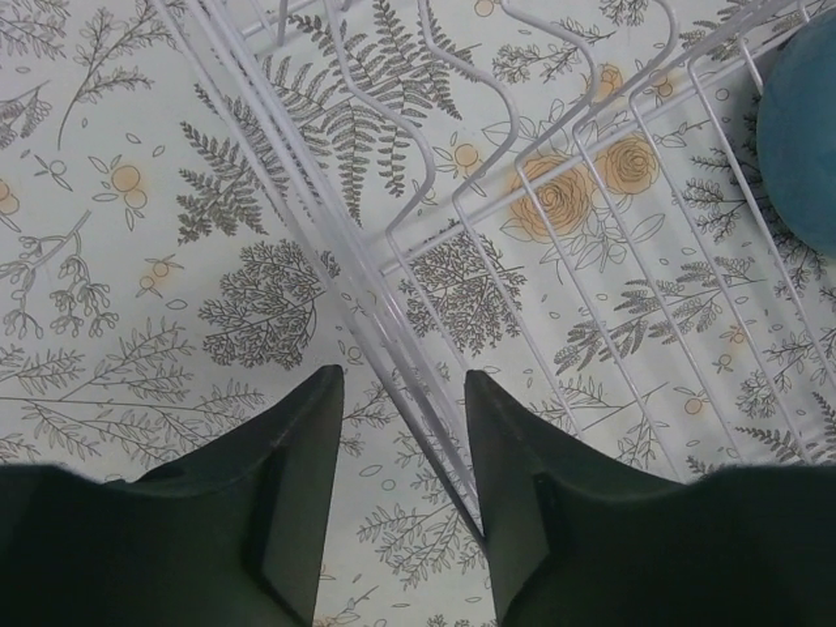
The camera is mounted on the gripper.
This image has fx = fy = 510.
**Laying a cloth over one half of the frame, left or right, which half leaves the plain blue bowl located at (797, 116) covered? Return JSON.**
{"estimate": "right"}

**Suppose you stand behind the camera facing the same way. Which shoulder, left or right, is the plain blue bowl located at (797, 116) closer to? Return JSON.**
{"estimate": "right"}

